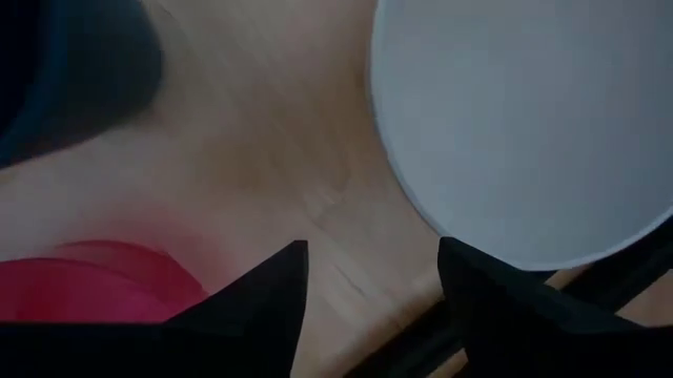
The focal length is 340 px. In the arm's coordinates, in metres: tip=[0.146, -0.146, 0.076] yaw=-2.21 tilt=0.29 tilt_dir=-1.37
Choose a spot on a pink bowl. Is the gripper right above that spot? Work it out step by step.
Pink bowl: at (95, 278)
Spot straight below the gripper: (330, 203)
Offset right in the picture ≈ -0.117 m
Offset up in the picture ≈ -0.032 m
Picture right, in the arm's axes = (cos(yaw), sin(yaw)) = (cos(-2.21), sin(-2.21)) = (-0.597, -0.803)
Picture up, in the arm's axes = (-sin(yaw), cos(yaw)) = (0.803, -0.597)
Move = offset right · picture right + offset up · picture up = -0.117 · (-0.597, -0.803) + (-0.032) · (0.803, -0.597) = (0.044, 0.113) m
Goal = tip + move = (0.146, -0.146) + (0.044, 0.113) = (0.190, -0.033) m
Distance to move = √(0.044² + 0.113²) = 0.121 m
Lined up (within 0.02 m)? 0.121 ≥ 0.02, so no
